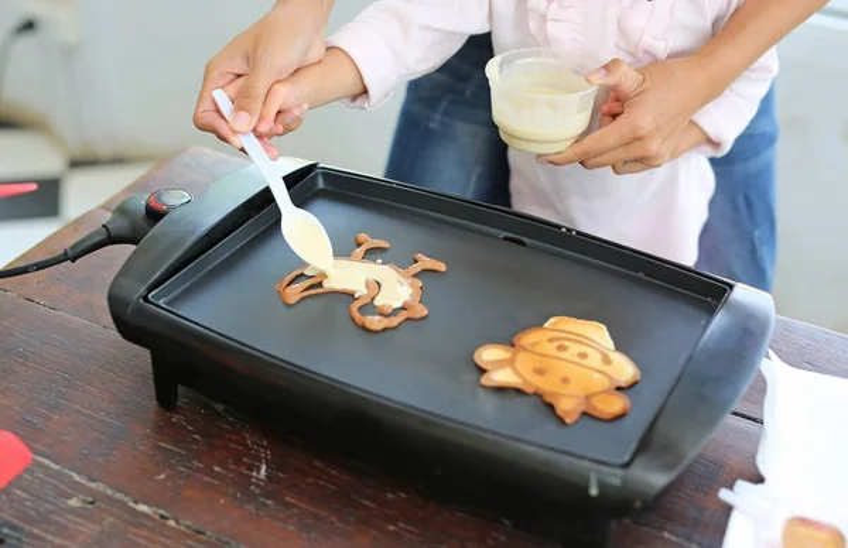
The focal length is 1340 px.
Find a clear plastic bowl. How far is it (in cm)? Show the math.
Location: (539, 100)
Edges: (495, 57), (577, 137)
Size in the image = √((577 - 495)² + (137 - 57)²) = 115 px
True size ≈ 8.8 cm
Distance = focal length × true size / size in the image = 1340 × 8.8 / 115 = 102.5 cm
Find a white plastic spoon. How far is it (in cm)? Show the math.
Location: (291, 215)
Edges: (216, 89), (328, 270)
Size in the image = √((328 - 216)² + (270 - 89)²) = 213 px
True size ≈ 14.7 cm
Distance = focal length × true size / size in the image = 1340 × 14.7 / 213 = 92.5 cm
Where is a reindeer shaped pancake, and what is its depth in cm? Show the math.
Location: (563, 367)
Edges: (477, 350), (635, 382)
Size in the image = √((635 - 477)² + (382 - 350)²) = 161 px
True size ≈ 10.1 cm
Distance = focal length × true size / size in the image = 1340 × 10.1 / 161 = 84.1 cm
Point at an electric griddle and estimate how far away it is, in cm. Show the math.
Location: (431, 356)
Edges: (120, 271), (742, 384)
Size in the image = √((742 - 120)² + (384 - 271)²) = 632 px
True size ≈ 40.6 cm
Distance = focal length × true size / size in the image = 1340 × 40.6 / 632 = 86.1 cm
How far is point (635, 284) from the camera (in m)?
0.925
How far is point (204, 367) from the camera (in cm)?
83.4
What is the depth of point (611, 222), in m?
1.199
